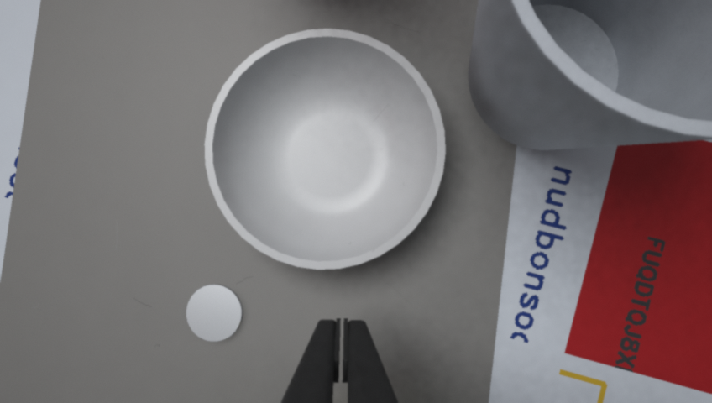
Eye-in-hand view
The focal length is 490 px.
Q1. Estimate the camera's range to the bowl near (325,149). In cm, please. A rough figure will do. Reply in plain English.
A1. In this image, the depth of the bowl near (325,149) is roughly 20 cm.

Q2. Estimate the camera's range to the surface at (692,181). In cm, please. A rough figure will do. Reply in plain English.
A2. In this image, the depth of the surface at (692,181) is roughly 20 cm.

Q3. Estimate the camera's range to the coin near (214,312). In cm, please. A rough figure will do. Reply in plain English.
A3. In this image, the depth of the coin near (214,312) is roughly 20 cm.

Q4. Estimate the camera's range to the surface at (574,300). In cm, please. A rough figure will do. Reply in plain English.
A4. In this image, the depth of the surface at (574,300) is roughly 20 cm.

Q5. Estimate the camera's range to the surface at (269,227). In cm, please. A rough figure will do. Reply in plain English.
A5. In this image, the depth of the surface at (269,227) is roughly 19 cm.

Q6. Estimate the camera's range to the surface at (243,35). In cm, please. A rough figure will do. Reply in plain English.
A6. In this image, the depth of the surface at (243,35) is roughly 21 cm.

